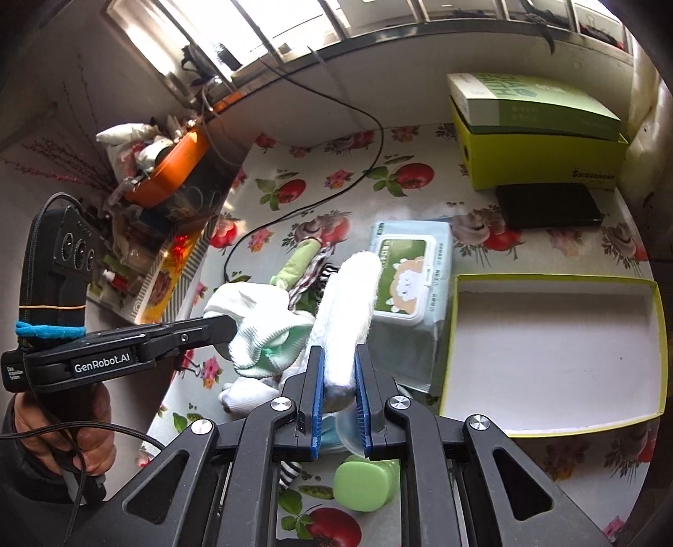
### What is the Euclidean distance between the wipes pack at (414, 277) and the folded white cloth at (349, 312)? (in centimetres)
Just about 11.8 centimetres.

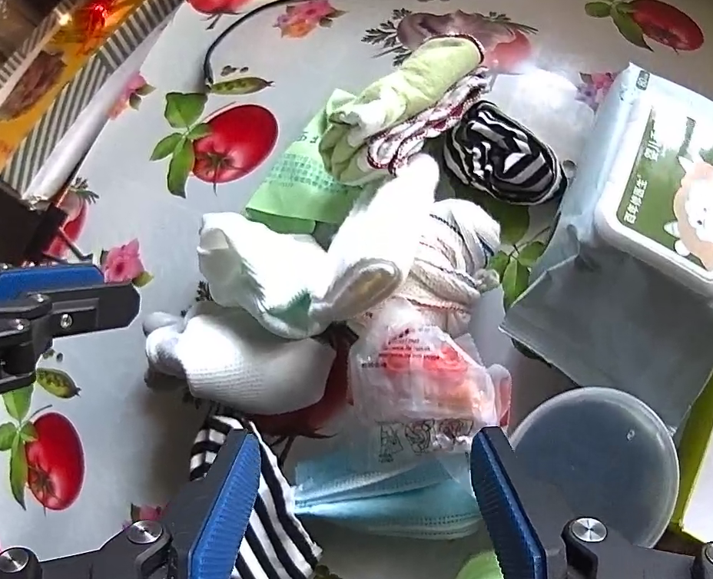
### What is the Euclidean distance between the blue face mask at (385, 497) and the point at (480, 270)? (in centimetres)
Just about 10.8 centimetres.

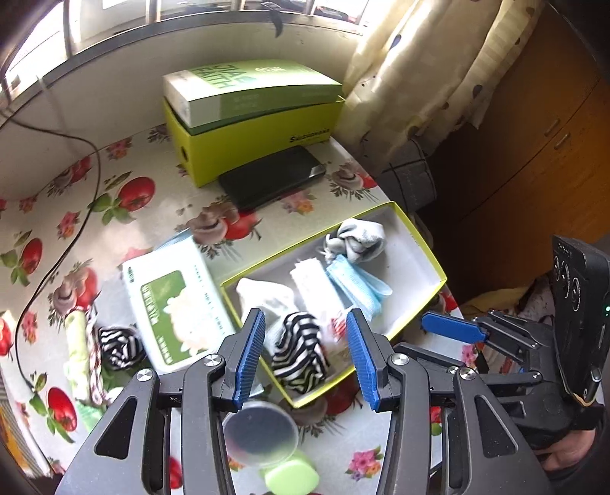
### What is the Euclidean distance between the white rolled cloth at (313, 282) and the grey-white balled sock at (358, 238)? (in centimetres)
Just about 7.2 centimetres.

